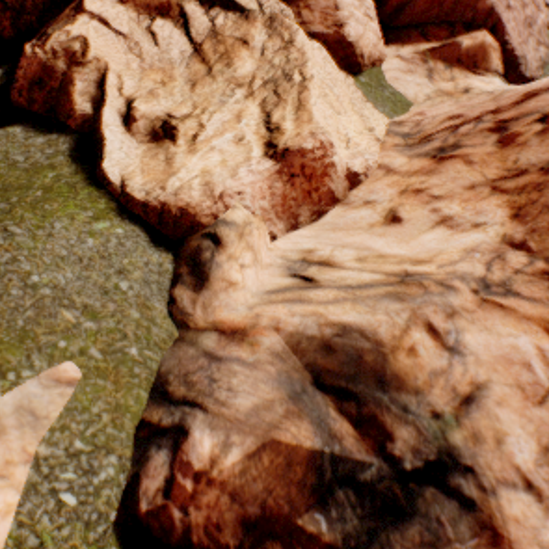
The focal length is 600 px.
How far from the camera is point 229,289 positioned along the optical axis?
469 cm

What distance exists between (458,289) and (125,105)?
3.45 metres

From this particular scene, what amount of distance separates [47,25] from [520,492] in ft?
21.0

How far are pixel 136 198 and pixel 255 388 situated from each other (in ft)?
6.45

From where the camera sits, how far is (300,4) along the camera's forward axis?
794cm

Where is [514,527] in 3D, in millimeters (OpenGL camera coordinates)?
(1354, -1388, -3844)

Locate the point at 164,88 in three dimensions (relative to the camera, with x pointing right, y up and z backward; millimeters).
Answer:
(-1175, 1987, -6035)

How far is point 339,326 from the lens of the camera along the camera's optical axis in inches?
172

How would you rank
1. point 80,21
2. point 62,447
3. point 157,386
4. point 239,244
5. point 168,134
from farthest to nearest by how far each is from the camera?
point 80,21
point 168,134
point 239,244
point 157,386
point 62,447

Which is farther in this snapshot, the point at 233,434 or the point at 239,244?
the point at 239,244

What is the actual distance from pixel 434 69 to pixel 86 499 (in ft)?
25.1

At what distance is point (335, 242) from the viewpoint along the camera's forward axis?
219 inches

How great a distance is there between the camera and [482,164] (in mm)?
5930

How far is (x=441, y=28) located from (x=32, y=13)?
621 centimetres

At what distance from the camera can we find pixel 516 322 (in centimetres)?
465

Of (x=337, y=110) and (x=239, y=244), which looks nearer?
(x=239, y=244)

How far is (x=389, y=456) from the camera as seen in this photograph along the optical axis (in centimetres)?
408

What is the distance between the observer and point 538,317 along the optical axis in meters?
4.68

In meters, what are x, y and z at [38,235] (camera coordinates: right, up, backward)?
(-1.82, 0.31, -4.50)

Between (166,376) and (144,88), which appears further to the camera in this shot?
(144,88)

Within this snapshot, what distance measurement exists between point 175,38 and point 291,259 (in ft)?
10.9

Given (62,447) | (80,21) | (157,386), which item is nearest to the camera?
(62,447)

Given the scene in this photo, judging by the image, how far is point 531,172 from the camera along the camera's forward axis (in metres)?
5.53
